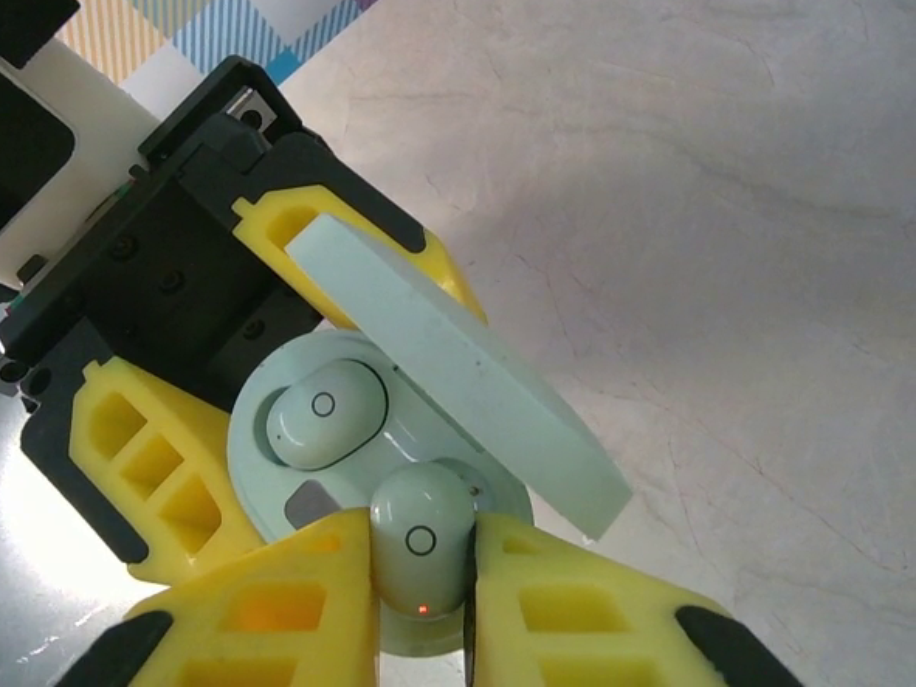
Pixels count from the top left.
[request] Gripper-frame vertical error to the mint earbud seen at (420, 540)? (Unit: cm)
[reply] 1.1 up
